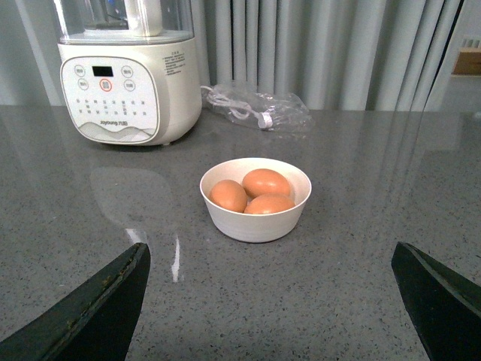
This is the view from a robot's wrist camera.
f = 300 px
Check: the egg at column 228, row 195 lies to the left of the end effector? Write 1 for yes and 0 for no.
1
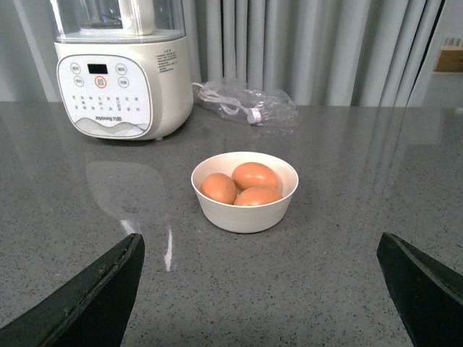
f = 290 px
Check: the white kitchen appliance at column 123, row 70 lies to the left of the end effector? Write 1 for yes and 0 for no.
1
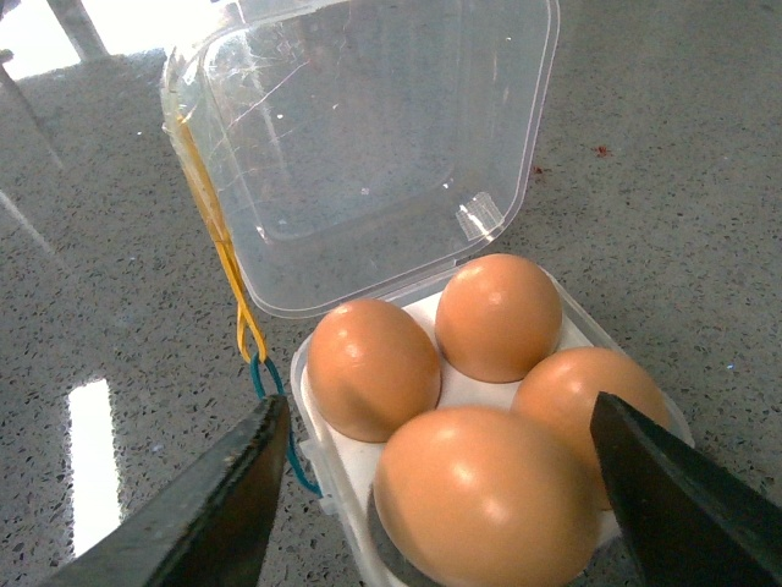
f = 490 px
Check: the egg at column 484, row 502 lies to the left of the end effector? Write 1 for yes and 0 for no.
0
